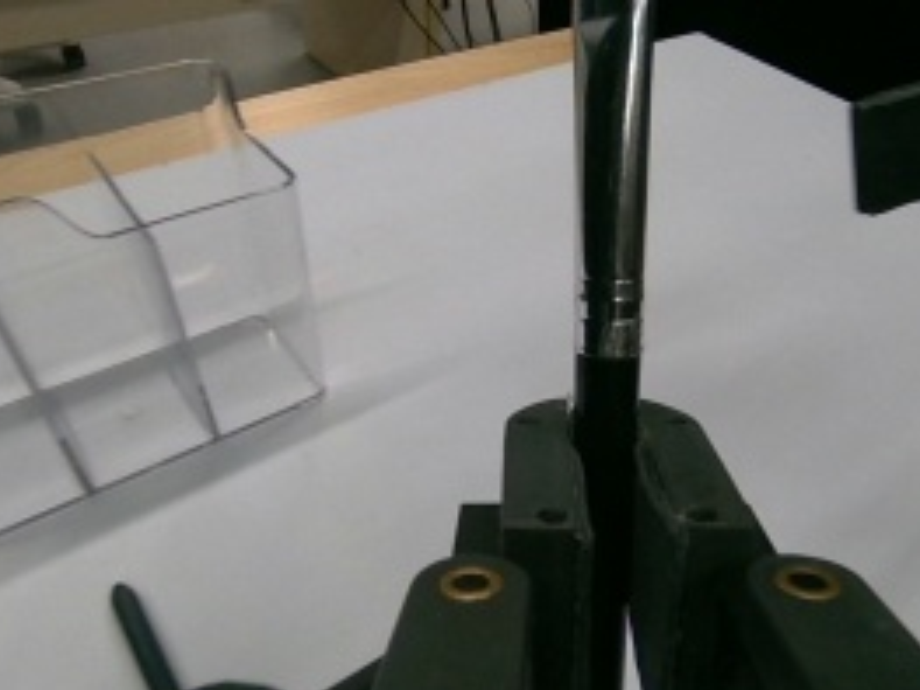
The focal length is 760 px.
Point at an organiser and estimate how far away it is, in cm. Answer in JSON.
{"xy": [47, 323], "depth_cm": 19.6}
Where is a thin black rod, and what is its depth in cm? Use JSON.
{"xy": [127, 607], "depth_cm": 20.9}
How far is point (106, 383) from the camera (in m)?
0.218
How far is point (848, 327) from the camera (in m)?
0.325
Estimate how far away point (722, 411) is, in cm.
28.6
